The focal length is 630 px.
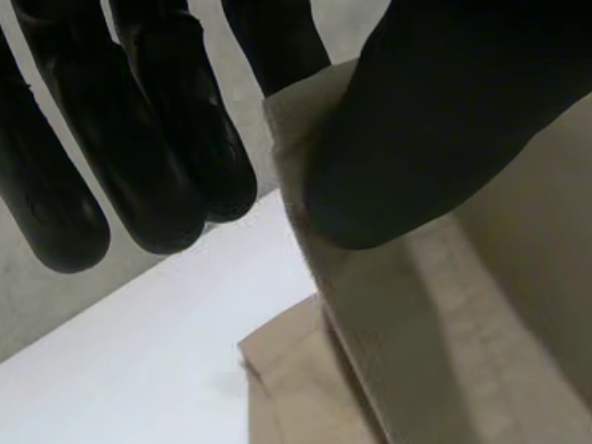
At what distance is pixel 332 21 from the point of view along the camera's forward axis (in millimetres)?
934

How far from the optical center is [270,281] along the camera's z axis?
67.8 cm

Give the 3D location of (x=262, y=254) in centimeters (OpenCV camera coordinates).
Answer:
(-4.1, 3.9, 74.2)

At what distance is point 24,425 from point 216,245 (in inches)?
12.80

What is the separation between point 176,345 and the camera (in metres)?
0.651

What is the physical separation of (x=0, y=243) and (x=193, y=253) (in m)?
0.244

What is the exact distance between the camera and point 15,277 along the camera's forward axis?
747mm

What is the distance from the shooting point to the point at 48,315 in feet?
2.544

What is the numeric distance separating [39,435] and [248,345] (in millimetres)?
235

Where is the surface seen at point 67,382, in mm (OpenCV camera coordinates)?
(-252, 177, 662)

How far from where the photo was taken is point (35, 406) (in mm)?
638

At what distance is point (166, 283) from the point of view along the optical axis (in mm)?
775

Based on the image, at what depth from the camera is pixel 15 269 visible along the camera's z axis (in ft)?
2.448

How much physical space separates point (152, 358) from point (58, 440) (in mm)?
124

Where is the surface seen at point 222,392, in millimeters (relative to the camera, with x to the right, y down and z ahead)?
(-67, 156, 563)

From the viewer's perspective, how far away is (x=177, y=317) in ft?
2.281
